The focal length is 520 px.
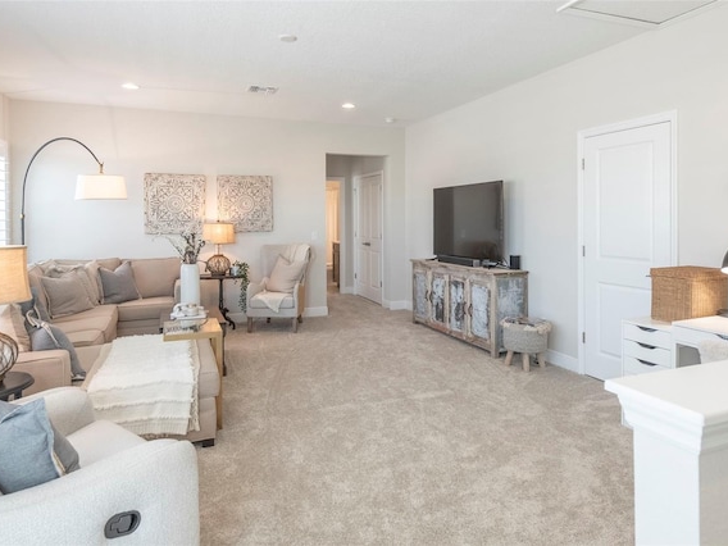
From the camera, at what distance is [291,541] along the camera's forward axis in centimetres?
206

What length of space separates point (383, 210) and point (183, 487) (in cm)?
637

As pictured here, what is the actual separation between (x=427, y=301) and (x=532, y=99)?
2.48 metres

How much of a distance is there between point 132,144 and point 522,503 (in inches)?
222

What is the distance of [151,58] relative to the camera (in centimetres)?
417

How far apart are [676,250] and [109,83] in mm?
5040

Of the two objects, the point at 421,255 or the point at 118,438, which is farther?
the point at 421,255

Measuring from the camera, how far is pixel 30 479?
137 centimetres

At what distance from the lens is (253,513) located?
2.27 m

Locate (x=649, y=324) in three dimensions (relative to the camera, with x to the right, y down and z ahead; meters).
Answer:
(1.74, 0.32, 3.14)

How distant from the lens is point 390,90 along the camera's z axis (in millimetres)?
5215

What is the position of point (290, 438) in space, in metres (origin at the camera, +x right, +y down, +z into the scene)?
(-0.43, 0.98, 3.07)

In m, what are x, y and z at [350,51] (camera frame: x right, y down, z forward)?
(-0.10, -1.71, 4.01)

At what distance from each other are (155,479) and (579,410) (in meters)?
2.87

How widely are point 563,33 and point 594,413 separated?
264cm

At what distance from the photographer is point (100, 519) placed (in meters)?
1.33

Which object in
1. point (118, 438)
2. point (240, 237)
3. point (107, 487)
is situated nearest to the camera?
point (107, 487)

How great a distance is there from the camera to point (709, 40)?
10.7 feet

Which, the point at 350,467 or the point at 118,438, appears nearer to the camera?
the point at 118,438

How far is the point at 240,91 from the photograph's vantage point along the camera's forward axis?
5.25 meters

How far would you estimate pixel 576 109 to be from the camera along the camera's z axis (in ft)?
14.1

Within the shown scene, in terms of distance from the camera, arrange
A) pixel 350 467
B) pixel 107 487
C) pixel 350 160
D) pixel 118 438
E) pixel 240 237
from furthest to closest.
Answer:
pixel 350 160 > pixel 240 237 > pixel 350 467 > pixel 118 438 > pixel 107 487
